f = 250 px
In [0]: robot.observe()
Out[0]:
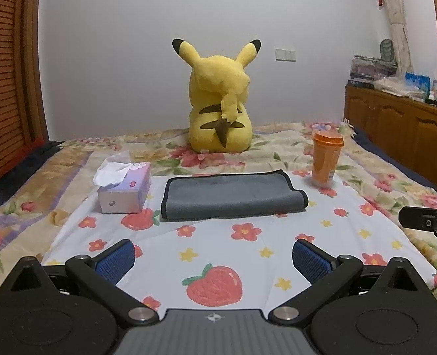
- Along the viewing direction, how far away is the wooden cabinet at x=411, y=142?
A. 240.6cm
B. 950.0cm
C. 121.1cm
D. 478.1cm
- C
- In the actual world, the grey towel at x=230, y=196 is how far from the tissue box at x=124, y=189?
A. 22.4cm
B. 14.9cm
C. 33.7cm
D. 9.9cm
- A
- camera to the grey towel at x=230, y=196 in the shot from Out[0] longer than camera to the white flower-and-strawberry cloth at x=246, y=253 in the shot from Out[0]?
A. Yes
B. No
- A
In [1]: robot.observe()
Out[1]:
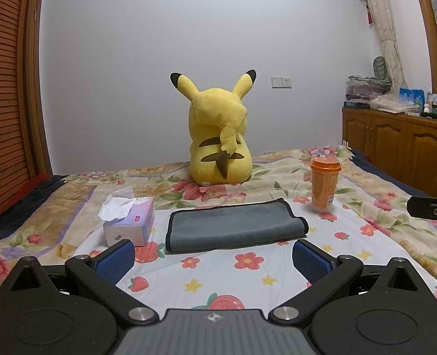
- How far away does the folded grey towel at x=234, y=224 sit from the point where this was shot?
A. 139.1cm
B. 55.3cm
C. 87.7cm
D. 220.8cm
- B
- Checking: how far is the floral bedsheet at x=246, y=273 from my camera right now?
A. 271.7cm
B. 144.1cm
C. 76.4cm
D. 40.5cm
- D
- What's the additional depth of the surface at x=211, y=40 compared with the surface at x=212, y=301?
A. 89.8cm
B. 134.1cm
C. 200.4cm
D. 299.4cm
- B
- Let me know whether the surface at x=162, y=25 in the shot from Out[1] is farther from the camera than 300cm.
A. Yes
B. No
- B
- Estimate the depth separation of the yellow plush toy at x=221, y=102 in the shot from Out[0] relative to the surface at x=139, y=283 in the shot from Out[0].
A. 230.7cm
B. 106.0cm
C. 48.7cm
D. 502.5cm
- C
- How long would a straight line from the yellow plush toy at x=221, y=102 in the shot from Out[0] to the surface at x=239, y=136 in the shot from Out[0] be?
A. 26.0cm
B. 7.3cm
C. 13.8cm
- C
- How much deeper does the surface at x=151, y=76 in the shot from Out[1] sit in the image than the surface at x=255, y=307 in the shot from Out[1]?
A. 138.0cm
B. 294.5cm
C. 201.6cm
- A
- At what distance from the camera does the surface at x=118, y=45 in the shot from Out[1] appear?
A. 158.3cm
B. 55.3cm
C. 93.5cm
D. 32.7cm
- A
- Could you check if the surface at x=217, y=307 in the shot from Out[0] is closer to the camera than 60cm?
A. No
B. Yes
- B
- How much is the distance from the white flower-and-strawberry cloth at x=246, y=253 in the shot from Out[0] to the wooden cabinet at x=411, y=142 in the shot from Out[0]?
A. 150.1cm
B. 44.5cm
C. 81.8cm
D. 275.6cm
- A
